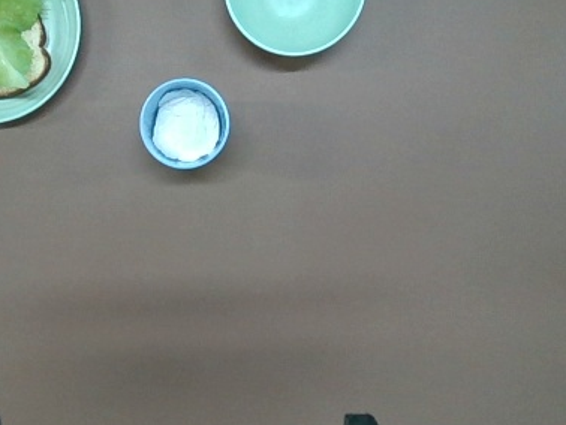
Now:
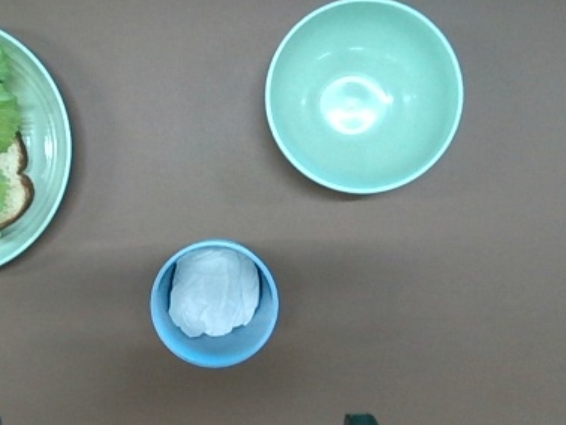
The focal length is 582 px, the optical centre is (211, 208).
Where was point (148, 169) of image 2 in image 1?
[138, 45]
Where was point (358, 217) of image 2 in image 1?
[294, 82]
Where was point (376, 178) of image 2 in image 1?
[306, 45]
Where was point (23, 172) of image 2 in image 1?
[43, 46]
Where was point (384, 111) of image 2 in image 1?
out of view
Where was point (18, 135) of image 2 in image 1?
[39, 17]
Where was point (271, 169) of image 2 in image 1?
[230, 46]
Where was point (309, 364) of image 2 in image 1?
[257, 193]
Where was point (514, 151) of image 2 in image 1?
[410, 33]
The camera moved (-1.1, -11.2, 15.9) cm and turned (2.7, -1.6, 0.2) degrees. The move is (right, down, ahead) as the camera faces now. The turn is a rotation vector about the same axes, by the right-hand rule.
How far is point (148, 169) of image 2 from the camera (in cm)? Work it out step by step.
In image 1: (138, 45)
Lens distortion: small
Without the rotation = (138, 45) rotated by (-2.7, 1.6, -0.2) degrees = (155, 75)
Shift in y = 75 - 169 = -94 px
Pixels from centre = 75 - 208 = -133 px
Depth = (focal length · move down - pixels from centre · move ahead) / shift = (582 · (-11.2) - (-133) · 15.9) / (-94) = (-6518.4 - (-2114.7)) / (-94) = -4403.7 / (-94) = 46.8 cm
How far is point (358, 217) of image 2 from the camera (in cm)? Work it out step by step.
In image 1: (294, 82)
Lens distortion: small
Without the rotation = (294, 82) rotated by (-2.7, 1.6, -0.2) degrees = (309, 110)
Shift in y = 110 - 217 = -107 px
Pixels from centre = 110 - 208 = -98 px
Depth = (focal length · move down - pixels from centre · move ahead) / shift = (582 · (-11.2) - (-98) · 15.9) / (-107) = (-6518.4 - (-1558.2)) / (-107) = -4960.2 / (-107) = 46.4 cm
